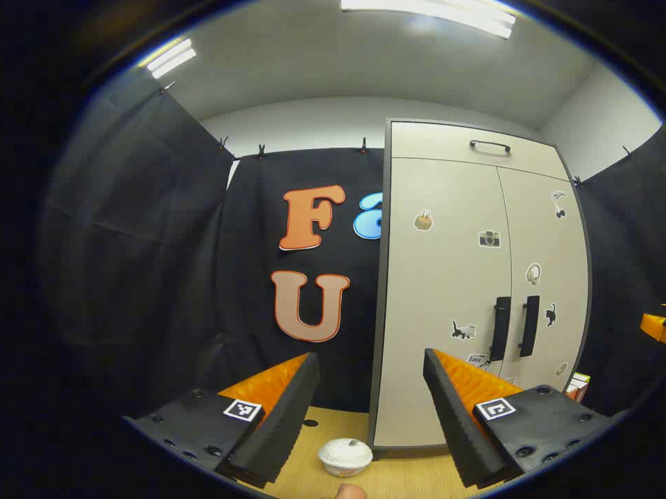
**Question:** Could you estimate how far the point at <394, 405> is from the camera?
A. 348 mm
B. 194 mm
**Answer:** A

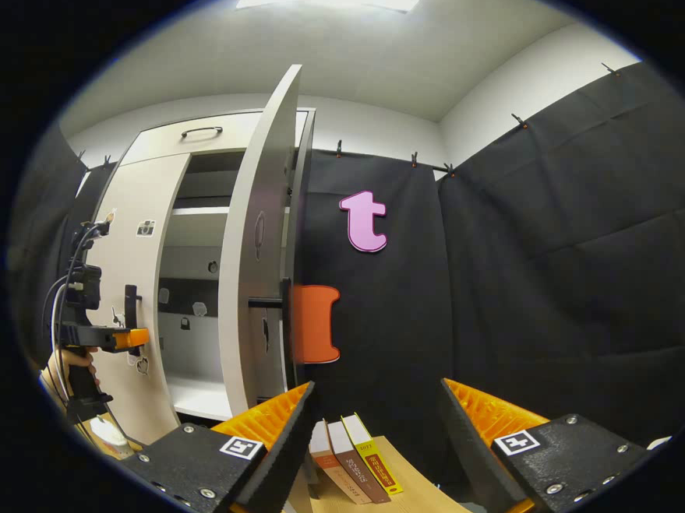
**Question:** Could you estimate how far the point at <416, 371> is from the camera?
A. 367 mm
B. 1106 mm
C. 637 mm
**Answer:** C

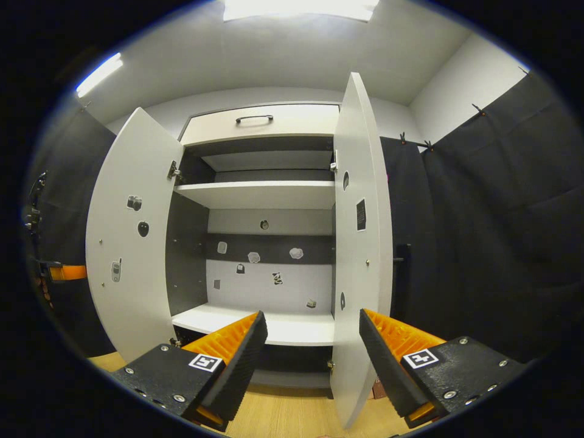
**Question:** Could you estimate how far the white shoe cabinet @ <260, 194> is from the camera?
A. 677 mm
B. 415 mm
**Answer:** B

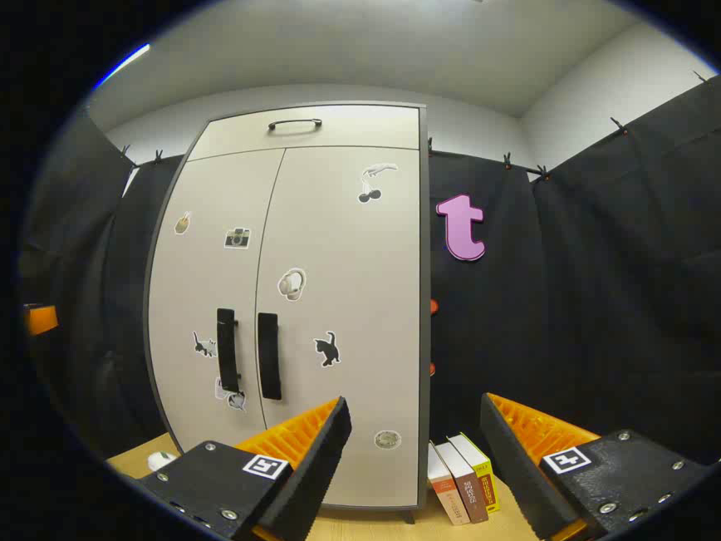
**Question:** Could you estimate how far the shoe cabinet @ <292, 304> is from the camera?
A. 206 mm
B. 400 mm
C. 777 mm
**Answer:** B

